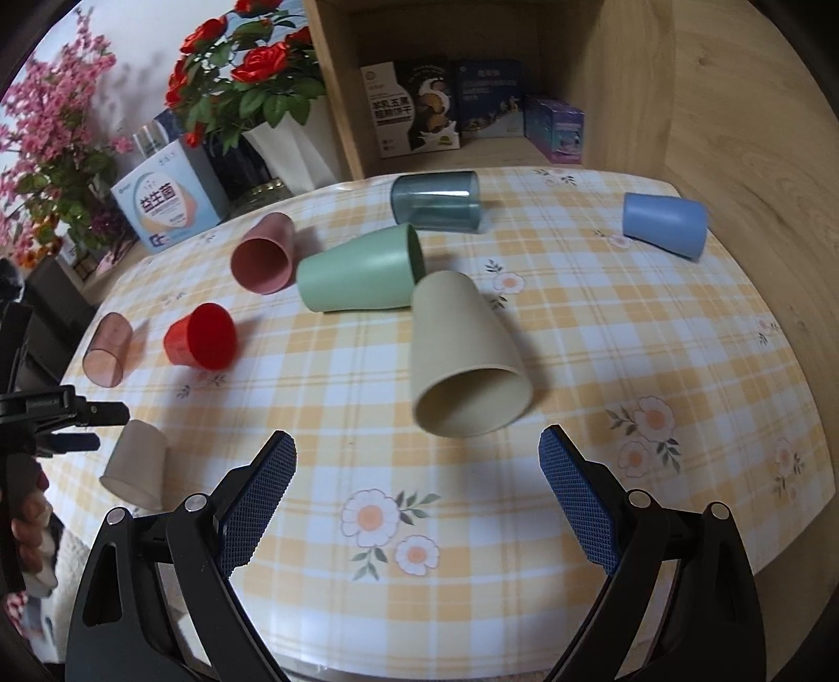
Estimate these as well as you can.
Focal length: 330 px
In terms of the image's left and right, which way does the blue cup near (671,223) go to reach the dark teal cup near (444,202)? Answer: Left
Someone wants to drag the blue cup near (671,223) to the beige cup near (470,384). Do they drag it right or left in the picture? Answer: Left
In terms of width, is the beige cup near (470,384) larger than 3 cm? Answer: Yes
With the camera as the reference point, is the blue cup near (671,223) closer or farther than the purple box near (551,121)? Answer: Closer
The direction from the blue cup near (671,223) to the beige cup near (470,384) in the image: down or up? Answer: Down
Does the purple box near (551,121) need moving right or left to be centred horizontally in the frame? Answer: Left
